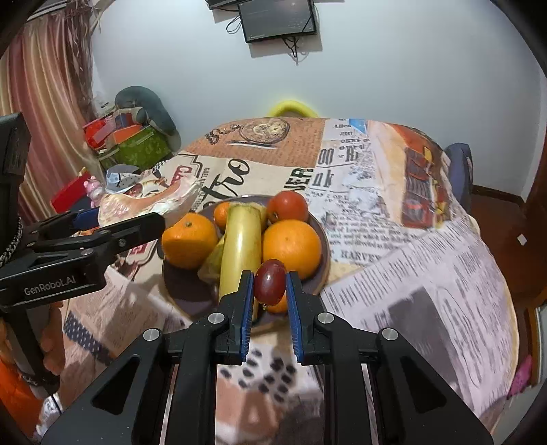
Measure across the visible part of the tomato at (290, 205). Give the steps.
True size ~ 4.6 cm
Opposite edges: (267, 207), (307, 205)
Apparent size = sqrt((307 - 267)**2 + (207 - 205)**2) = 40 px
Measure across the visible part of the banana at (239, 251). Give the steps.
True size ~ 3.6 cm
Opposite edges: (222, 250), (261, 254)
Apparent size = sqrt((261 - 222)**2 + (254 - 250)**2) = 39 px
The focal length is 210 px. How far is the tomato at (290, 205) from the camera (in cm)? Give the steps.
Depth = focal length * true size / apparent size = 210 * 4.6 / 40 = 24.1 cm
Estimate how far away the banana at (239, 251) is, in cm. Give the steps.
Depth = focal length * true size / apparent size = 210 * 3.6 / 39 = 19.4 cm
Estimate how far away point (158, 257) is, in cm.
26.0
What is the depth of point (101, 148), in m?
1.135
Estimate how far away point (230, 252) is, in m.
0.186
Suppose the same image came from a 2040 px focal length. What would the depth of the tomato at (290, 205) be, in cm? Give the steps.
Depth = focal length * true size / apparent size = 2040 * 4.6 / 40 = 234.6 cm
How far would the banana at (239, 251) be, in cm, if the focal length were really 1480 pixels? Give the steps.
Depth = focal length * true size / apparent size = 1480 * 3.6 / 39 = 136.6 cm
